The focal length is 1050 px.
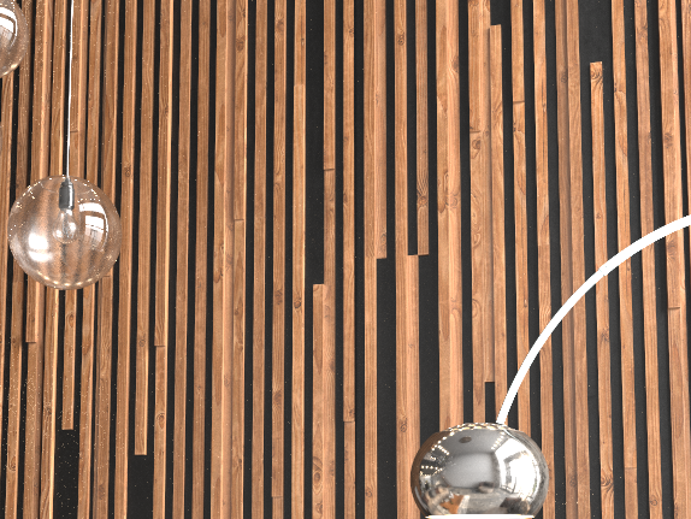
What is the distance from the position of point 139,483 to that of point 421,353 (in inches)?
50.6

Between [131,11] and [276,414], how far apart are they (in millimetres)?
1918

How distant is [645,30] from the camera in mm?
4354

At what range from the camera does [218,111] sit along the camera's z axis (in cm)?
462

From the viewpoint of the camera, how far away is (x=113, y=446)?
14.2 feet

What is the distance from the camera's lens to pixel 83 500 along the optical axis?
4.27m

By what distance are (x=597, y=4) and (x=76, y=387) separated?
261cm

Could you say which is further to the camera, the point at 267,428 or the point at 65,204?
the point at 267,428

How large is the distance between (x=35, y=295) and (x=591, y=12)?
2.54 metres

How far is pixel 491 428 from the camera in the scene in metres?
2.39

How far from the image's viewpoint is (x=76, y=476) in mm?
4329

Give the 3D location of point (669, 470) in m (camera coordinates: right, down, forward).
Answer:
(1.20, 0.77, 3.88)

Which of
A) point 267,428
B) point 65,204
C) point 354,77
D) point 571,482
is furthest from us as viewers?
point 354,77

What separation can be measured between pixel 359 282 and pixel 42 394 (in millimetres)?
1447

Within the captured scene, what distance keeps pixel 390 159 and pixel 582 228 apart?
820mm

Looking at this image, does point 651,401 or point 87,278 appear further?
point 651,401

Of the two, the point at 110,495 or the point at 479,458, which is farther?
the point at 110,495

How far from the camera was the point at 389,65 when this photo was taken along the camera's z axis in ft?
14.9

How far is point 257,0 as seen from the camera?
475 cm

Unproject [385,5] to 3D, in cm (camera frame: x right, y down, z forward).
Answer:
(16, -102, 463)

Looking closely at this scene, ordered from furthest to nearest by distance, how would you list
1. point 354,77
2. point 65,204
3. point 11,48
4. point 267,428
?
point 354,77, point 267,428, point 65,204, point 11,48

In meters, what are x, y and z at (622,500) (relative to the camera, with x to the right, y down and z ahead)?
(1.03, 0.89, 3.87)

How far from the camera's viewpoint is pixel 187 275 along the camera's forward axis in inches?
176
